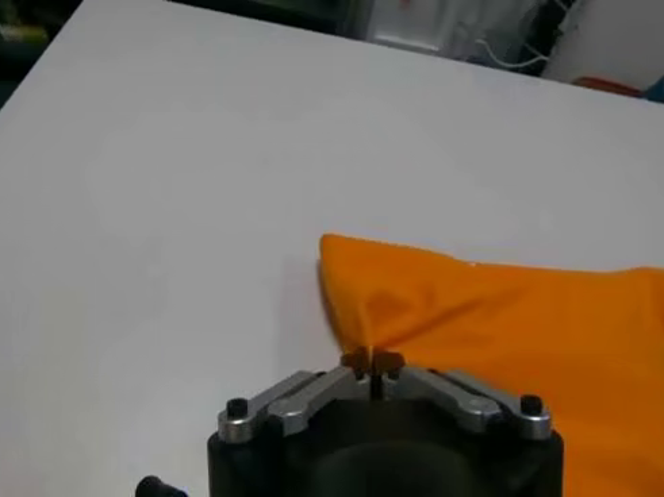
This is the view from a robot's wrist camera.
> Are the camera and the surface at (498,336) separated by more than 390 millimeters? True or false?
False.
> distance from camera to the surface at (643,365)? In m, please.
~0.269 meters.
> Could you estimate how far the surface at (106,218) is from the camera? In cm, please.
~27.4 centimeters.
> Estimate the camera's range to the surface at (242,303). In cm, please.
~25.2 centimeters.
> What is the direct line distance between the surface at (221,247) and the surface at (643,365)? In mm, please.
~274 millimeters.
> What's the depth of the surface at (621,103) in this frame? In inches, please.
~23.8 inches.
